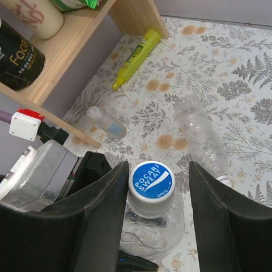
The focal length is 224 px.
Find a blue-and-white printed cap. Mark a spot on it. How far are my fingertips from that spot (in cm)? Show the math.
Where the fingertips would meet: pixel (159, 166), depth ≈ 14.9 cm
Blue-and-white printed cap: pixel (150, 181), depth ≈ 14.5 cm
Forward = object depth − fingertip depth = 14.5 − 14.9 = -0.4 cm
Right of the fingertips ≈ -0.5 cm
Down from the fingertips ≈ 0.9 cm
Total distance = √(forward² + right² + down²) = √((-0.4)² + (-0.5)² + 0.9²) = 1.1 cm
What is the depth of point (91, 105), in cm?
68.5
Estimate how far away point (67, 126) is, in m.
0.50
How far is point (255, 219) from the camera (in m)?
0.04
